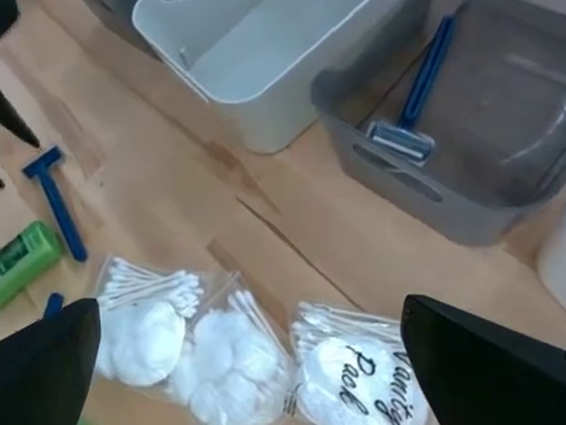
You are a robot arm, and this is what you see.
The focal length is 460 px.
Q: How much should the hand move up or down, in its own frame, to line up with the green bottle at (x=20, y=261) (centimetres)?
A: down 8.4
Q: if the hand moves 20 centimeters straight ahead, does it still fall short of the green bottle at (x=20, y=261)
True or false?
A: true
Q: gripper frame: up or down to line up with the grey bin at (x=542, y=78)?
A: up
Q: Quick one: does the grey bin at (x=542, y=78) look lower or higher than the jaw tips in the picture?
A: higher
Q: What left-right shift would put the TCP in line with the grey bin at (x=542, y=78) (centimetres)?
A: right 20.6
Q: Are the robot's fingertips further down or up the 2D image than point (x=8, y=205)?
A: down
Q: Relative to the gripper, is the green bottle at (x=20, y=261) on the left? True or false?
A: true
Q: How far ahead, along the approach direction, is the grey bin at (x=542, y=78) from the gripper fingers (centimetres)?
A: 23.0
